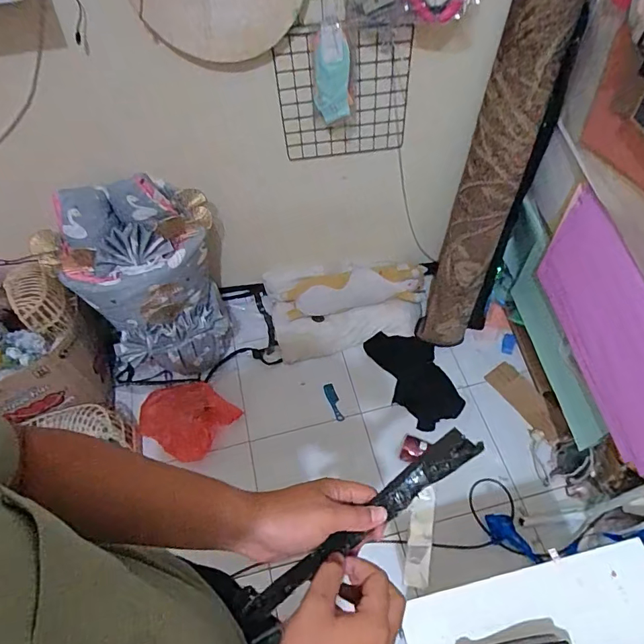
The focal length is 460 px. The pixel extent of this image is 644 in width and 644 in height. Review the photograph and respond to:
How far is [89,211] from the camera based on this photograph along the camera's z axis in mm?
1176

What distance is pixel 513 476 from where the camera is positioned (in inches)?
56.60

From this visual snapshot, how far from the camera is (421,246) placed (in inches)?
67.28

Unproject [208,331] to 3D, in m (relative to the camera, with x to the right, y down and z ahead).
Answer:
(-0.360, 0.031, 1.442)

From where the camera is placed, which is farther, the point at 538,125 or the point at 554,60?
the point at 538,125

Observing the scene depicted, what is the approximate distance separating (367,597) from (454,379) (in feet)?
4.271

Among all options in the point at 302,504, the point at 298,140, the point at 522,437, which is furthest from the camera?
the point at 522,437

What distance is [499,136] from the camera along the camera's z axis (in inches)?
46.79

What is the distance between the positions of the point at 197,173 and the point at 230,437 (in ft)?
2.805

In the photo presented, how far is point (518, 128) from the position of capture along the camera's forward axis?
1163mm

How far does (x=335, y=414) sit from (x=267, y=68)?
1.078 metres

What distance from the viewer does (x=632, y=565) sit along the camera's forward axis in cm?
69.0

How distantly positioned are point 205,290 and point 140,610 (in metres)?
1.248

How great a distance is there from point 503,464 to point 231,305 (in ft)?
3.668

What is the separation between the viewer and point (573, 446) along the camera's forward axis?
1430 mm

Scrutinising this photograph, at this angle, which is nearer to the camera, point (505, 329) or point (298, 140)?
point (298, 140)

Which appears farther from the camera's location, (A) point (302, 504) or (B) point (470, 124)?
(B) point (470, 124)

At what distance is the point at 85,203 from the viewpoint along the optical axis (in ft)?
3.820

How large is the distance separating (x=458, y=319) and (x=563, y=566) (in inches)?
38.07

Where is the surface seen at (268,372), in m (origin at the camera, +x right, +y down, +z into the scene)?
(-0.197, 0.187, 1.679)

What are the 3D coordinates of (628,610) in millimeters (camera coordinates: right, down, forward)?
(447, 421, 667)

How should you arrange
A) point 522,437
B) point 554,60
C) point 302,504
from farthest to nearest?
point 522,437 → point 554,60 → point 302,504

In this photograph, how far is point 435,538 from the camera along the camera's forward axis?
1362 mm
